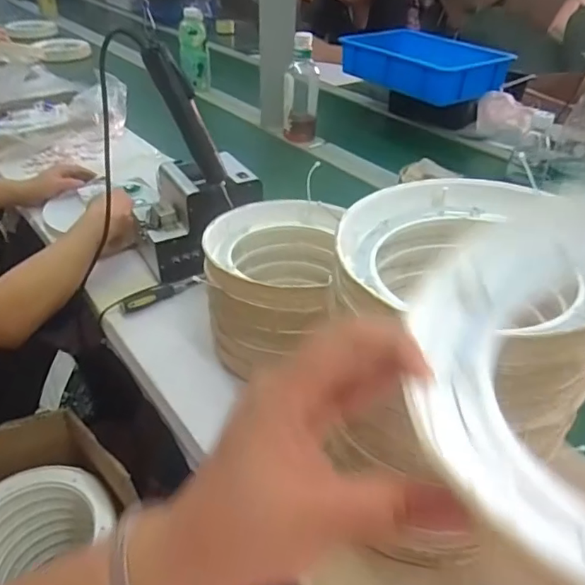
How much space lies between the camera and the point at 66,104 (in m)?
1.20

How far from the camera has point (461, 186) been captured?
47.4cm

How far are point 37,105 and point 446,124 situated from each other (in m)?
0.99

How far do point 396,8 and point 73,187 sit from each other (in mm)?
1295

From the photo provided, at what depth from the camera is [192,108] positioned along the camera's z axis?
2.333 feet

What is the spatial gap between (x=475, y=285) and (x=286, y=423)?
0.12 meters

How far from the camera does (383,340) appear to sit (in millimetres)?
193

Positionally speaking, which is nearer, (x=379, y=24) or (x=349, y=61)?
(x=349, y=61)

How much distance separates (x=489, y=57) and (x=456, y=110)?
15.2cm

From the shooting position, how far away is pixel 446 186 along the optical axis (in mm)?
477

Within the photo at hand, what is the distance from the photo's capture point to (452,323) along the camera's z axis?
239mm

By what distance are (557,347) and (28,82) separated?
1408mm

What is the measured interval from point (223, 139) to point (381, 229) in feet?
3.21

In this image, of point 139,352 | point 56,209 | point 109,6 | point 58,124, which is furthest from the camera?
point 109,6

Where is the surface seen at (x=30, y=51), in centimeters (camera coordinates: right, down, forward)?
(-77.4, -71.1, 156.8)

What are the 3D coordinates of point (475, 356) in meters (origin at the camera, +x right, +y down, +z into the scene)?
(0.077, 0.027, 0.223)

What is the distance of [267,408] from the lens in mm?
192

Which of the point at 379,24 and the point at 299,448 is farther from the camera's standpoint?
the point at 379,24

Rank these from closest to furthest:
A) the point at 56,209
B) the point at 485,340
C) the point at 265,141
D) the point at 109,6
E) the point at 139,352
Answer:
the point at 485,340
the point at 139,352
the point at 56,209
the point at 265,141
the point at 109,6

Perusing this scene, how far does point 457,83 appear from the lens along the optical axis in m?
1.22

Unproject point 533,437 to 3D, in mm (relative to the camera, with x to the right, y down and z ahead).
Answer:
(173, 104, 380)

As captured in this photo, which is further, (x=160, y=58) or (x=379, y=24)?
(x=379, y=24)

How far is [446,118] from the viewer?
1.34 meters
